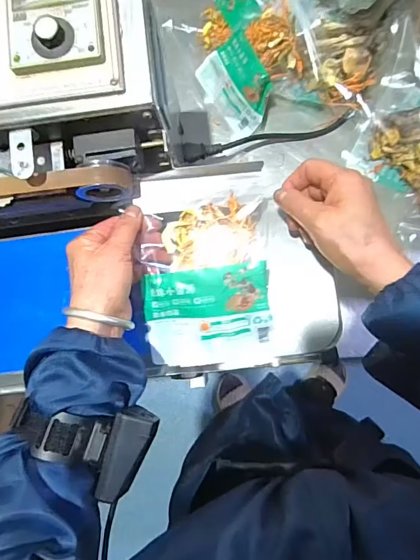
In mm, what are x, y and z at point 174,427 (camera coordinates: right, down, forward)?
(-108, 445, 1240)

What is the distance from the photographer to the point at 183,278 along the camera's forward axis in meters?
0.370

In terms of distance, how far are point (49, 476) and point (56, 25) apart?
327 mm

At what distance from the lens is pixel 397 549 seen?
7.80 inches

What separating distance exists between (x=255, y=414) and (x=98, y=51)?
464mm

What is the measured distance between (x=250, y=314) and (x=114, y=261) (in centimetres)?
12.8

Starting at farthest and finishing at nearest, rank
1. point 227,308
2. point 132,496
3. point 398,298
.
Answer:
point 132,496 → point 227,308 → point 398,298

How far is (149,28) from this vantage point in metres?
0.355

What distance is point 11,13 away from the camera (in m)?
0.316

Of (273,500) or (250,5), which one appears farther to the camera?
(250,5)

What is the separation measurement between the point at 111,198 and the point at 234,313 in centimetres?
15.3

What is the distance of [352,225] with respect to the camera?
313mm

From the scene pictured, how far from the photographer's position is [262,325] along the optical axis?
0.375 meters

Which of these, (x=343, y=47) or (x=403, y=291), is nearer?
(x=403, y=291)

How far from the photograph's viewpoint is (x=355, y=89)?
537mm

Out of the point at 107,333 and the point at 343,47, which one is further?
the point at 343,47

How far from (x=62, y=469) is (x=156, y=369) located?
0.477ft

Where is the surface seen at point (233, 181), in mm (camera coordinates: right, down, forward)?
(34, -141, 586)

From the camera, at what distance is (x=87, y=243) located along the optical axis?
35.9 centimetres

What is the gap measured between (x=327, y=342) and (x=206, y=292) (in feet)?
0.422

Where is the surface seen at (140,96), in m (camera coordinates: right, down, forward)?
(-0.054, -0.143, 0.320)

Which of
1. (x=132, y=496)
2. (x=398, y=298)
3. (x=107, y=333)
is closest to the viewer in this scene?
(x=398, y=298)

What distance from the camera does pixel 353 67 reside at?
0.538 meters
